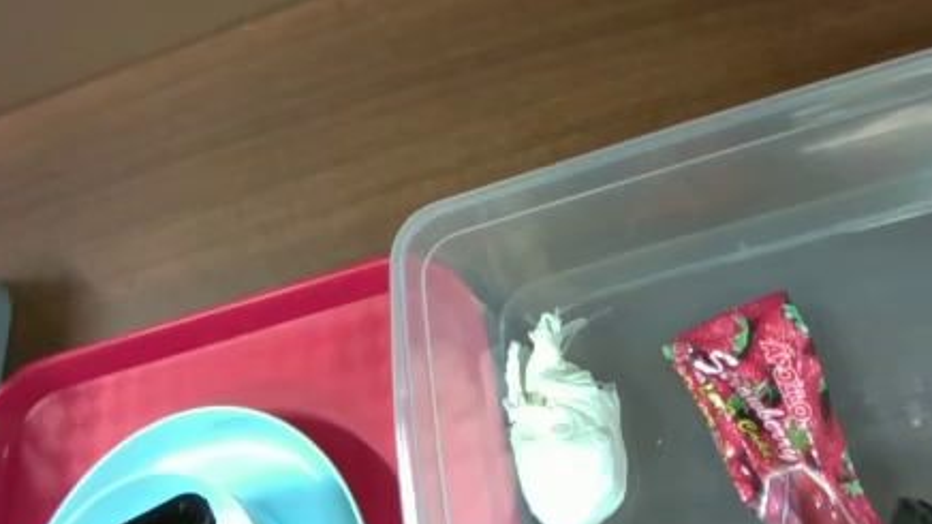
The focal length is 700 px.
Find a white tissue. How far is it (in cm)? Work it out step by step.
Location: (563, 407)
Edges: (509, 434), (619, 420)
Apparent span = √((619 - 509)² + (434 - 420)²) = 111 px
True span ≈ 4.5 cm
Depth = focal length × true span / apparent span = 700 × 4.5 / 111 = 28.4 cm
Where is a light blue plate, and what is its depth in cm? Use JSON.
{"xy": [221, 452], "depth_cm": 33.6}
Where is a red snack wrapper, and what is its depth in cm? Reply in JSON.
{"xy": [742, 360], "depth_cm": 28.1}
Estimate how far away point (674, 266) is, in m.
0.315
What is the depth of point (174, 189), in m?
0.422
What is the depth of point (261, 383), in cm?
35.0
